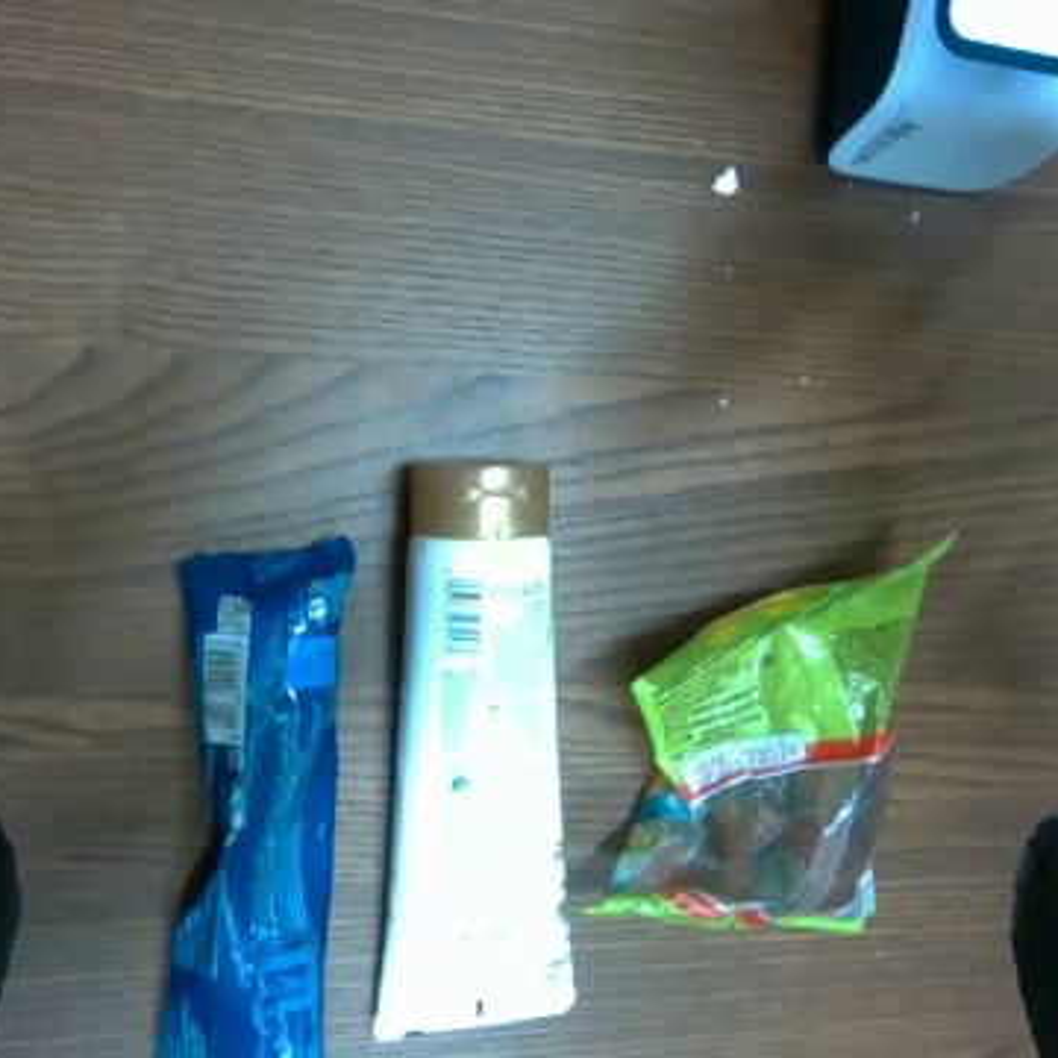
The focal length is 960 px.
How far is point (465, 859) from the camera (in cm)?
33.9
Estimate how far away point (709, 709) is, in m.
0.360
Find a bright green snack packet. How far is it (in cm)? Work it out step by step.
Pixel: (765, 703)
Edge pixels: (637, 696), (889, 751)
Size in pixels = √((889 − 637)² + (751 − 696)²) = 258 px
Real size ≈ 9.3 cm
Depth = focal length × real size / size in pixels = 960 × 9.3 / 258 = 34.6 cm
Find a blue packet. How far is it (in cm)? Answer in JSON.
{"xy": [268, 598], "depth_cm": 32.1}
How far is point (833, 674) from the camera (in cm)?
34.8
